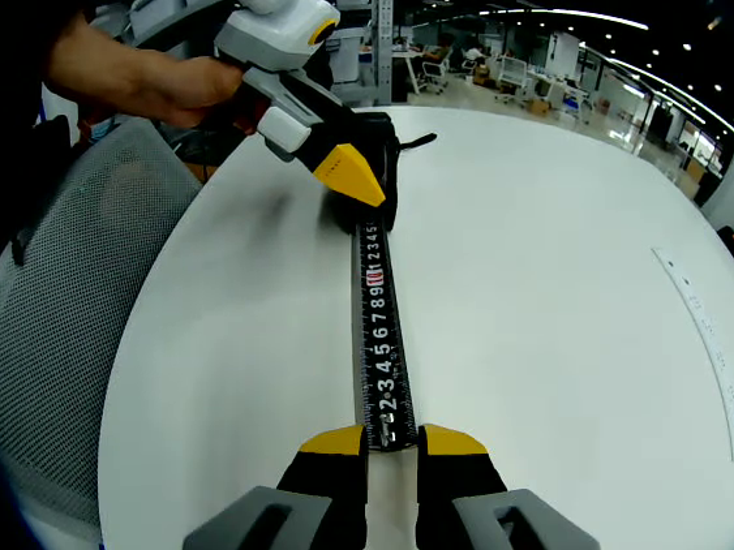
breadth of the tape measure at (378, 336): 2.4 cm.
